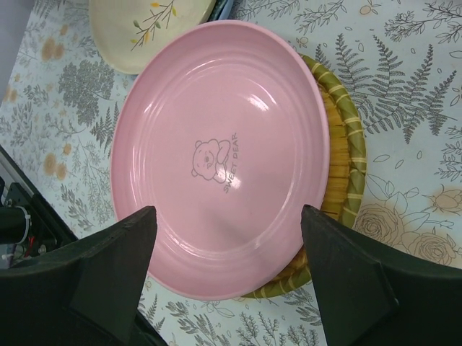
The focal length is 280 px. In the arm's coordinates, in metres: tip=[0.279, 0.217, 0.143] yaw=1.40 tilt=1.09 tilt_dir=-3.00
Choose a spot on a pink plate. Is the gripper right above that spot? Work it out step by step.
Pink plate: pixel (220, 145)
Spot straight below the gripper: (264, 213)
Error right in the picture ≈ -0.036 m
Error up in the picture ≈ 0.052 m
Picture right, in the arm's axes = (cos(yaw), sin(yaw)) = (cos(1.40), sin(1.40)) = (0.170, 0.985)
Picture up, in the arm's axes = (-sin(yaw), cos(yaw)) = (-0.985, 0.170)
Move = error right × picture right + error up × picture up = -0.036 × (0.170, 0.985) + 0.052 × (-0.985, 0.170) = (-0.057, -0.027) m
New position = tip + move = (0.279, 0.217) + (-0.057, -0.027) = (0.222, 0.190) m
Length of the move = √((-0.057)² + (-0.027)²) = 0.063 m
Lined up (within 0.02 m)? 0.063 ≥ 0.02, so no
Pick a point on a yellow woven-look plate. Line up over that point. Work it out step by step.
Yellow woven-look plate: pixel (347, 169)
Spot straight below the gripper: (264, 213)
Error right in the picture ≈ 0.055 m
Error up in the picture ≈ 0.025 m
Picture right, in the arm's axes = (cos(yaw), sin(yaw)) = (cos(1.40), sin(1.40)) = (0.170, 0.985)
Picture up, in the arm's axes = (-sin(yaw), cos(yaw)) = (-0.985, 0.170)
Move = error right × picture right + error up × picture up = 0.055 × (0.170, 0.985) + 0.025 × (-0.985, 0.170) = (-0.015, 0.058) m
New position = tip + move = (0.279, 0.217) + (-0.015, 0.058) = (0.264, 0.275) m
Length of the move = √((-0.015)² + 0.058²) = 0.060 m
Lined up to begin with (within 0.02 m)? 0.060 ≥ 0.02, so no
